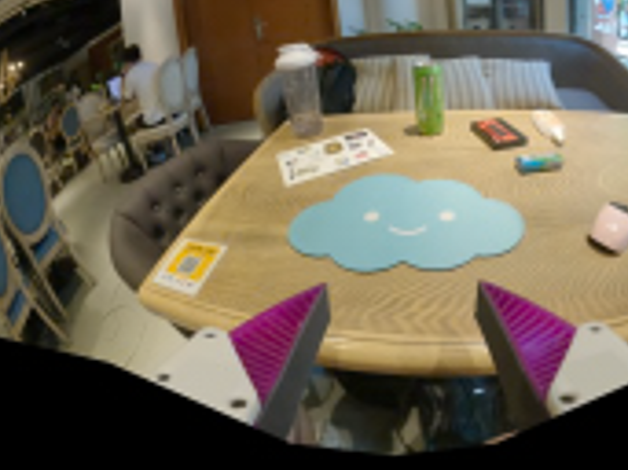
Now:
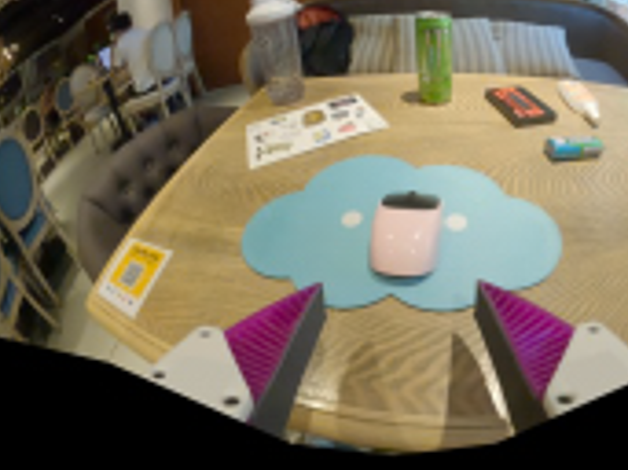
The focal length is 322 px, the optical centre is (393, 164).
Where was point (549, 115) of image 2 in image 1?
[520, 139]
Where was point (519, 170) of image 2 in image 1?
[495, 181]
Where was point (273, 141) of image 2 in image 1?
[302, 165]
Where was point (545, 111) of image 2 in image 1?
[518, 137]
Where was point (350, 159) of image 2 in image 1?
[366, 177]
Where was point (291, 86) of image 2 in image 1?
[312, 122]
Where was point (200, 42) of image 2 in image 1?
[205, 78]
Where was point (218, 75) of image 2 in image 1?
[222, 112]
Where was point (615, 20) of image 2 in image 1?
[596, 49]
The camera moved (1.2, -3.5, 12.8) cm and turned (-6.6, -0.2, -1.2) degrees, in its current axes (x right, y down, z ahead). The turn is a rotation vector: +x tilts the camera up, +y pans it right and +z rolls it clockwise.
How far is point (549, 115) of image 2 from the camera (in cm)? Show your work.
Match in image 1: (520, 139)
Lens distortion: too large to triangulate
Estimated depth ≈ 45.1 cm
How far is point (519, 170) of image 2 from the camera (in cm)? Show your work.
Match in image 1: (495, 181)
Lens distortion: too large to triangulate
Estimated depth ≈ 36.8 cm
